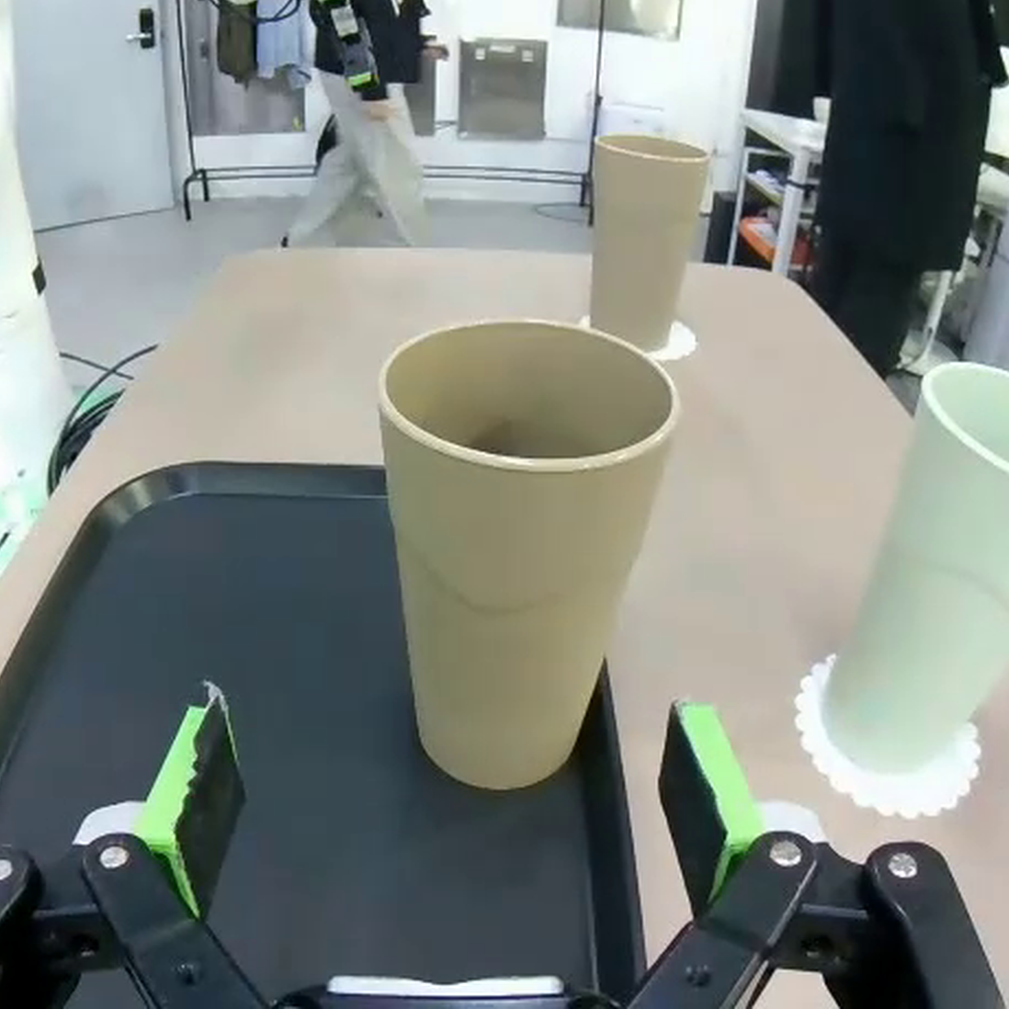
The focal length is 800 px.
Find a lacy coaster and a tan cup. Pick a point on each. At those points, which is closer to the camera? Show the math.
Lacy coaster: pixel (887, 773), depth ~ 28.7 cm
Tan cup: pixel (525, 549), depth ~ 20.2 cm
Depths: 20.2 < 28.7
Closer to the camera: tan cup
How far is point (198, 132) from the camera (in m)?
3.544
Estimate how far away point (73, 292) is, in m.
2.932
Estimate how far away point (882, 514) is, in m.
0.436
